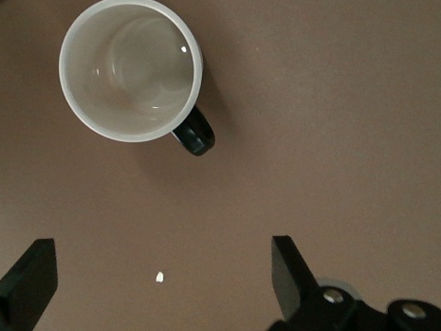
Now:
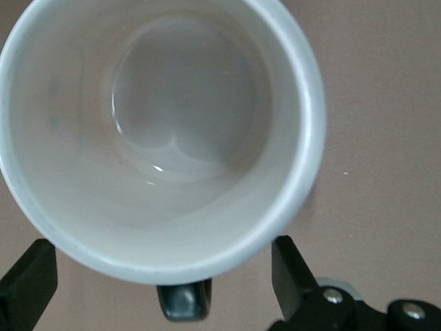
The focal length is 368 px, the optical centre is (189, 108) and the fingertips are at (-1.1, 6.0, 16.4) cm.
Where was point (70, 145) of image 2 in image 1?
[111, 111]
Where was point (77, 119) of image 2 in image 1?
[106, 101]
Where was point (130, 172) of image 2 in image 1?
[149, 115]
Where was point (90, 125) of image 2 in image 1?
[115, 102]
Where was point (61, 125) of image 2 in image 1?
[101, 104]
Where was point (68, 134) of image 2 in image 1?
[107, 107]
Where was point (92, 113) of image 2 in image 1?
[112, 96]
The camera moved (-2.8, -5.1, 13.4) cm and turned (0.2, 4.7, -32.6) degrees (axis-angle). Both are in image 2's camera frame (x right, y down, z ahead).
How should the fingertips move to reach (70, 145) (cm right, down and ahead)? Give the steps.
Match in image 1: (111, 111)
Lens distortion: small
Corrected for the turn = (111, 111) rotated by (-0.2, -4.7, 32.6) degrees = (91, 60)
Shift in y = 60 − 145 = -85 px
Pixels from centre = 60 − 108 = -48 px
Depth = (focal length × move down − pixels from centre × move ahead) ÷ shift = (368 × (-5.1) − (-48) × 13.4) ÷ (-85) = (-1876.8 − (-643.2)) ÷ (-85) = -1233.6 ÷ (-85) = 14.5 cm
Right of the camera = (x − centre x) × depth ÷ focal length = (70 − 189) × 14.5 ÷ 368 = -4.7 cm
Down from the camera = (y − centre y) × depth ÷ focal length = (145 − 108) × 14.5 ÷ 368 = 1.5 cm
Offset = (right, down, depth) − fingertips = (-4.7, 1.5, 14.5) − (-1.1, 6.0, 16.4) = (-3.6, -4.5, -1.9) cm
Between the fingers? no
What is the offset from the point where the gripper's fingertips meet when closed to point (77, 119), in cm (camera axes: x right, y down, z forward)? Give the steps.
Match in image 1: (106, 101)
Lens distortion: small
Corrected for the turn = (106, 101) rotated by (-0.2, -4.7, 32.6) degrees = (92, 49)
Shift in y = 49 − 119 = -70 px
Pixels from centre = 49 − 108 = -59 px
Depth = (focal length × move down − pixels from centre × move ahead) ÷ shift = (368 × (-5.1) − (-59) × 13.4) ÷ (-70) = (-1876.8 − (-790.6)) ÷ (-70) = -1086.2 ÷ (-70) = 15.5 cm
Right of the camera = (x − centre x) × depth ÷ focal length = (77 − 189) × 15.5 ÷ 368 = -4.7 cm
Down from the camera = (y − centre y) × depth ÷ focal length = (119 − 108) × 15.5 ÷ 368 = 0.5 cm
Offset = (right, down, depth) − fingertips = (-4.7, 0.5, 15.5) − (-1.1, 6.0, 16.4) = (-3.6, -5.5, -0.9) cm
Between the fingers? no
